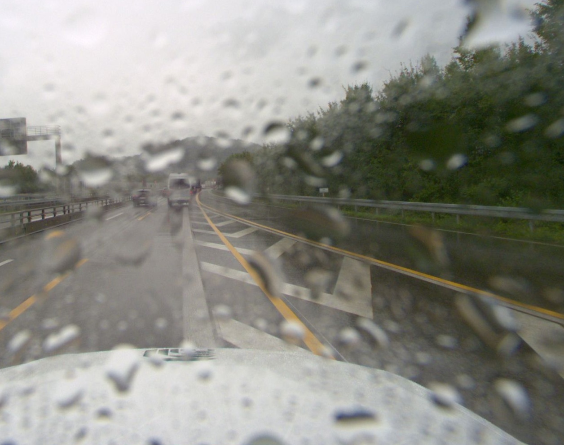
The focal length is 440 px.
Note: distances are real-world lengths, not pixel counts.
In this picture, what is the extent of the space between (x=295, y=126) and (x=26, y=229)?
30.6 metres

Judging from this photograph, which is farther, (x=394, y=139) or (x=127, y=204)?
(x=127, y=204)

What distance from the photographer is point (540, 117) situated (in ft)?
58.8

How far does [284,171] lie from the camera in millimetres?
45768

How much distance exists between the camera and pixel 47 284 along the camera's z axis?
6335mm

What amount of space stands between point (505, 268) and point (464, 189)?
337 centimetres

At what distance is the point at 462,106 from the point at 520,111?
2.59m

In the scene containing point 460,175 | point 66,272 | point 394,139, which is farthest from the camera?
point 394,139

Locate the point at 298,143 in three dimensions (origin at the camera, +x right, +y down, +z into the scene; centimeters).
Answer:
(113, -698, 3981)

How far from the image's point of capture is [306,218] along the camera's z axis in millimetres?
27566

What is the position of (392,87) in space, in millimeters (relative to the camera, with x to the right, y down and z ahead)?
(6392, -8191, 28460)

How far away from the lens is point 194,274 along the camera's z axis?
7.44 meters

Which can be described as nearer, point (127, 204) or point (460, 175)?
point (460, 175)

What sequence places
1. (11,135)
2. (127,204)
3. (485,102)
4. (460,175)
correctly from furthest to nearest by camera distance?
(11,135)
(127,204)
(460,175)
(485,102)

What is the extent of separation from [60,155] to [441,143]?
124 ft

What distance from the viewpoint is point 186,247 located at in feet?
35.7

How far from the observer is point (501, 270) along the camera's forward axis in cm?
2010

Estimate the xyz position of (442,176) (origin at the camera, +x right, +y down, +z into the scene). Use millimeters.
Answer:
(7484, -2371, 24031)

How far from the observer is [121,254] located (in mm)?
9365

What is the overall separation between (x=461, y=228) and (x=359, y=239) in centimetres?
1046

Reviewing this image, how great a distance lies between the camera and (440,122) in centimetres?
2363

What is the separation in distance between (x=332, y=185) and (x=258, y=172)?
26297 millimetres

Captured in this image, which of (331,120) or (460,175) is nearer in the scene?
(460,175)
